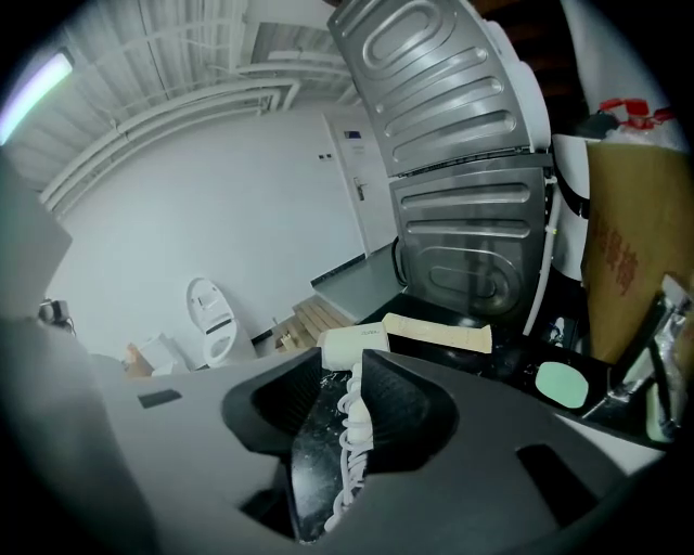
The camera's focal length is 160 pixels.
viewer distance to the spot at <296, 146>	166cm
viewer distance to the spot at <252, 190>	153cm
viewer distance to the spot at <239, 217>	152cm
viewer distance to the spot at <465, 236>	44cm
